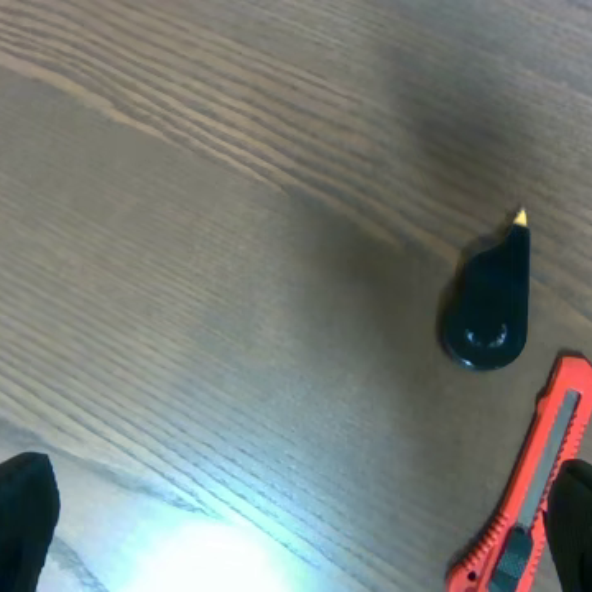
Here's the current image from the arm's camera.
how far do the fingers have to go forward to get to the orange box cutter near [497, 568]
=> Measured along the approach axis, the fingertips are short of the orange box cutter near [497, 568] by 4.5 inches.
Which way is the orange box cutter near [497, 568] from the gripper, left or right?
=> The side of the gripper that the orange box cutter near [497, 568] is on is the right.
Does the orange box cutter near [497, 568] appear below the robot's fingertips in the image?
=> Yes.
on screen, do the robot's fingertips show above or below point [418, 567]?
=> The robot's fingertips appear above point [418, 567] in the shot.
